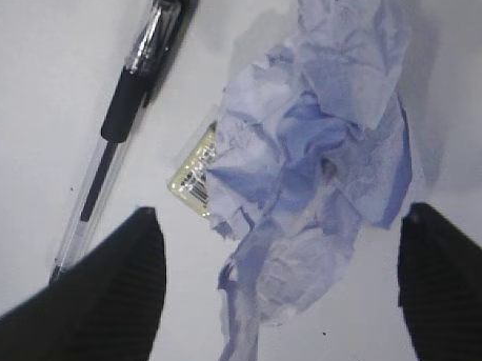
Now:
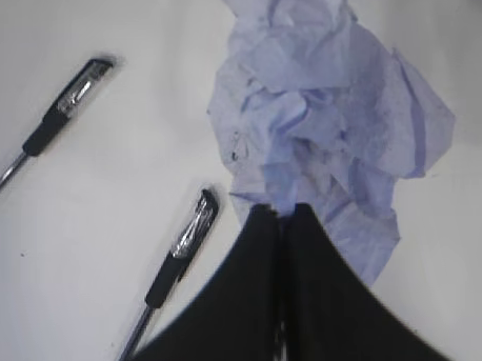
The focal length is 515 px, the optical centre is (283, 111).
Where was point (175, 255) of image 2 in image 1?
[132, 71]
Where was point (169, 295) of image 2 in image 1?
[138, 129]
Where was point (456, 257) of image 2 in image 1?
out of view
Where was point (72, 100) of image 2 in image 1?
out of view
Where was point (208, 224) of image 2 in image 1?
[176, 26]
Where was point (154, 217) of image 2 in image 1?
[99, 21]
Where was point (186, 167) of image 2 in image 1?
out of view
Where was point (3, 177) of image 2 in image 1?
out of view
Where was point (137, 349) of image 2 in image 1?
[105, 198]
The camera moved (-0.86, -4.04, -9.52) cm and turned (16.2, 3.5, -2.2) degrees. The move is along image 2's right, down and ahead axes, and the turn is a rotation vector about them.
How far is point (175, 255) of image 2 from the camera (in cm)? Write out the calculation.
Match in image 1: (132, 71)
Lens distortion: small
Without the rotation = (132, 71) rotated by (-16.2, -3.5, 2.2) degrees = (93, 212)
Shift in x = 93 − 175 = -82 px
Pixels from centre = 93 − 283 = -190 px
Depth = (focal length × move right − pixels from centre × move ahead) / shift = (515 × (-0.86) − (-190) × (-9.52)) / (-82) = (-442.9 − 1808.8) / (-82) = -2251.7 / (-82) = 27.5 cm
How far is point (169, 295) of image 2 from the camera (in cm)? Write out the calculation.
Match in image 1: (138, 129)
Lens distortion: small
Without the rotation = (138, 129) rotated by (-16.2, -3.5, 2.2) degrees = (91, 275)
Shift in x = 91 − 169 = -78 px
Pixels from centre = 91 − 283 = -192 px
Depth = (focal length × move right − pixels from centre × move ahead) / shift = (515 × (-0.86) − (-192) × (-9.52)) / (-78) = (-442.9 − 1827.84) / (-78) = -2270.74 / (-78) = 29.1 cm
